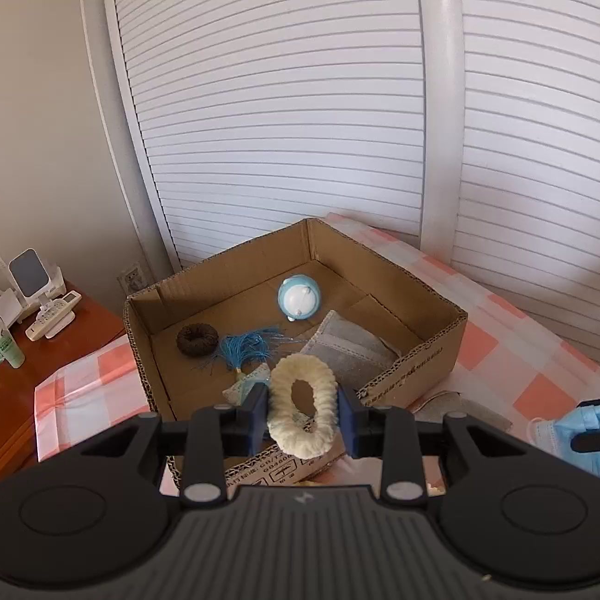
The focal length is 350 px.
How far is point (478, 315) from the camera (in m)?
0.365
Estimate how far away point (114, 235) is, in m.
0.854
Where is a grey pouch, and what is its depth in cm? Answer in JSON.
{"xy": [354, 353], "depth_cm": 30.7}
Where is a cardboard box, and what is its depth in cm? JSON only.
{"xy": [229, 292], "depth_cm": 42.2}
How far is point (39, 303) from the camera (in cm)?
57.0
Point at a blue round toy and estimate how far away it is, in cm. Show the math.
Pixel: (298, 297)
Opposite edges: (295, 275), (302, 318)
Size in pixels = √((302 − 295)² + (318 − 275)²) = 44 px
True size ≈ 4.6 cm
Distance = focal length × true size ÷ size in pixels = 350 × 4.6 ÷ 44 = 36.6 cm
